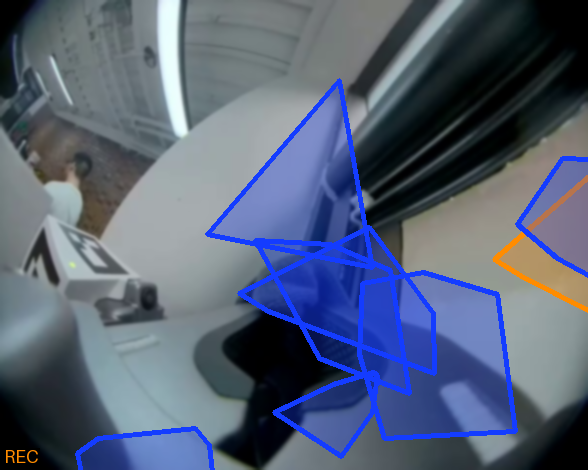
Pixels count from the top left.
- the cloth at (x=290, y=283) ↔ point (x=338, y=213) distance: 10 centimetres.
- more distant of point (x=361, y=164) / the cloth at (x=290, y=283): Point (x=361, y=164).
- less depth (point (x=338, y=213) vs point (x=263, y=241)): Point (x=338, y=213).
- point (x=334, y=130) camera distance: 36 centimetres.
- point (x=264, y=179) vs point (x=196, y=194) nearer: Point (x=196, y=194).
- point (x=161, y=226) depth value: 16 centimetres.
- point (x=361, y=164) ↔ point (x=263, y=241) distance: 15 centimetres.
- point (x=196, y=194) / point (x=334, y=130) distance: 39 centimetres.
